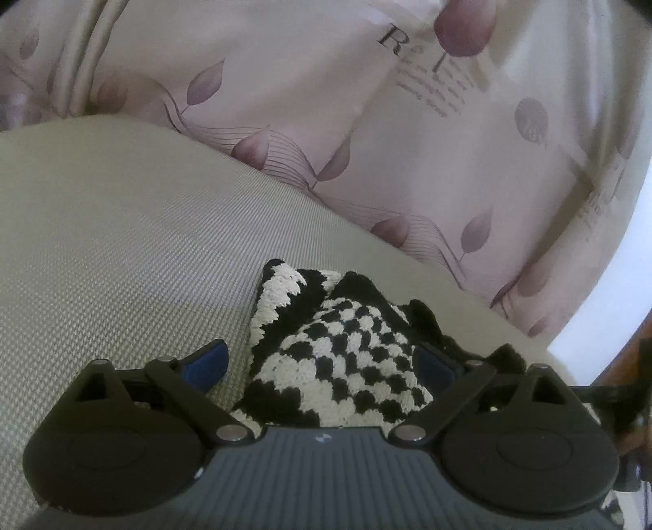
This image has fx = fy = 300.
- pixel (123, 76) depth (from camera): 32.9 centimetres.
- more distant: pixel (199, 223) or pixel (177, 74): Pixel (177, 74).
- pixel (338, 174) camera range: 42.6 centimetres.
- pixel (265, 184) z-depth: 40.7 centimetres.
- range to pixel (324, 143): 41.2 centimetres.
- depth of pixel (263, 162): 43.8 centimetres.
